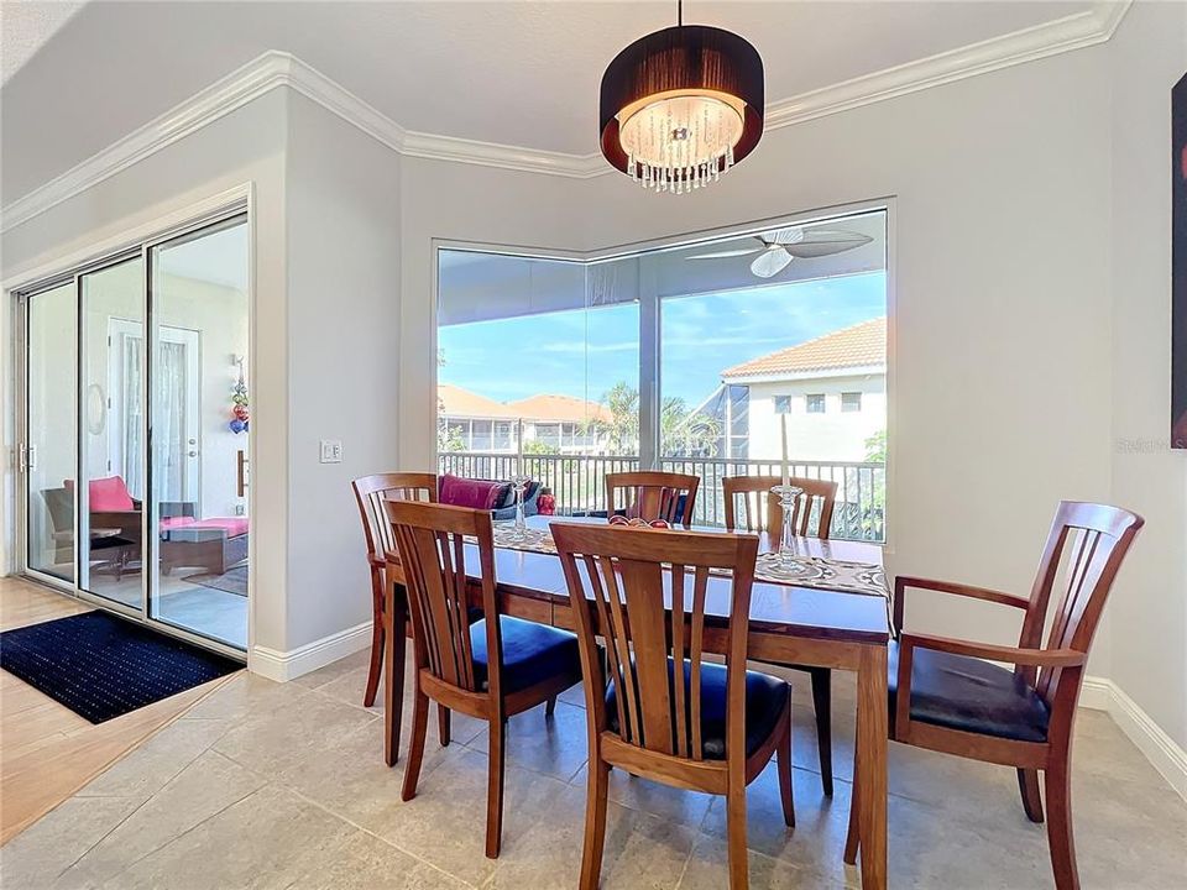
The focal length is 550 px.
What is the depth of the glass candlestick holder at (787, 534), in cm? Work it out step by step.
Endpoints: (787, 481), (785, 569)
True span ≈ 31.6 cm
Apparent span = √((787 - 785)² + (569 - 481)²) = 88 px
Distance = focal length × true span / apparent span = 550 × 31.6 / 88 = 197.5 cm
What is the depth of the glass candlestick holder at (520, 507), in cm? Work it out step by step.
Endpoints: (520, 477), (519, 537)
True span ≈ 27.1 cm
Apparent span = √((520 - 519)² + (537 - 477)²) = 60 px
Distance = focal length × true span / apparent span = 550 × 27.1 / 60 = 248.4 cm
